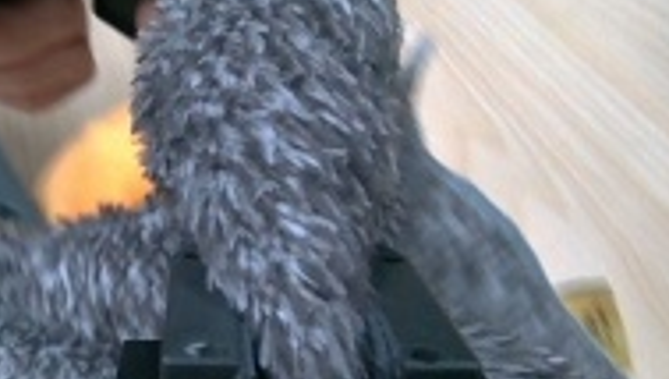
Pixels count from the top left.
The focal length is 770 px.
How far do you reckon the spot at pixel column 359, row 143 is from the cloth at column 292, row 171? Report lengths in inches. 0.4
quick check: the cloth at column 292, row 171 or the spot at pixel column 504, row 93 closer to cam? cloth at column 292, row 171
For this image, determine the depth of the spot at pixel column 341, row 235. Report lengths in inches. 3.5
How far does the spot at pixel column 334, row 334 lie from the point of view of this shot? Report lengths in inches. 3.2
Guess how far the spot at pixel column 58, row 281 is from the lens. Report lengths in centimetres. 9.3
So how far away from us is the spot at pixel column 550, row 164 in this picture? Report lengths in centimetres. 30.0
